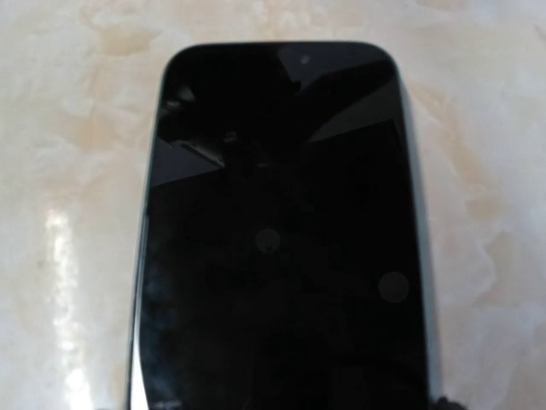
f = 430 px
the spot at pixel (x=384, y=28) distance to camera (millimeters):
145
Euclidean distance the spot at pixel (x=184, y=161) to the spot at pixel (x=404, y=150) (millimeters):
59
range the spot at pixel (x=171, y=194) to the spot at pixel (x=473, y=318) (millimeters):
87
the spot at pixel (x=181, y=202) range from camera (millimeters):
111
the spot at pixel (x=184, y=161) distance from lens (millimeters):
115
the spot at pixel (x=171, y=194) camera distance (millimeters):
112
